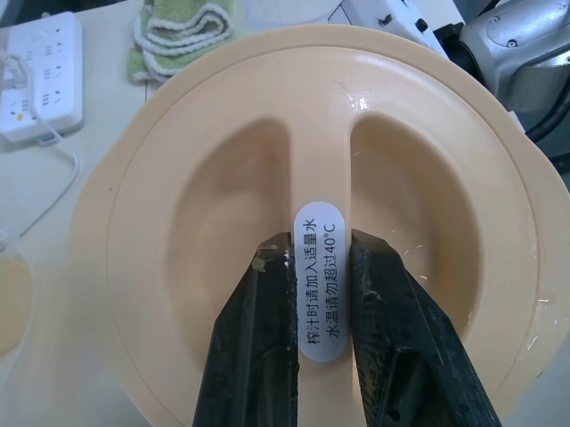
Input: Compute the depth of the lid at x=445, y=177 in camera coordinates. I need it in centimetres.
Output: about 10.3 centimetres
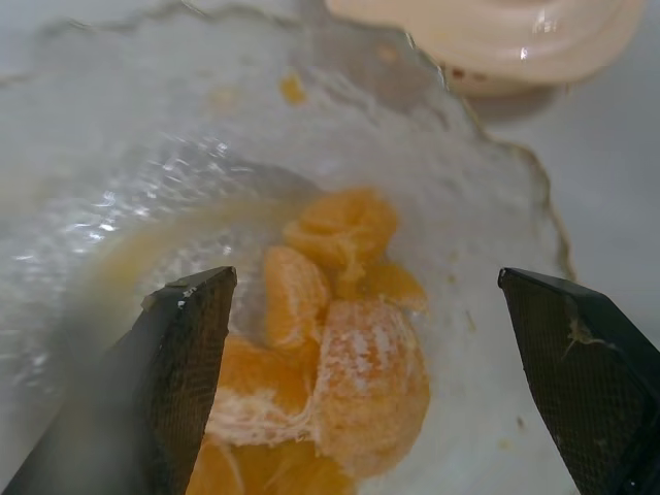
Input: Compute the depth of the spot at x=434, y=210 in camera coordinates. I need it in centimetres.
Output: about 15.2 centimetres
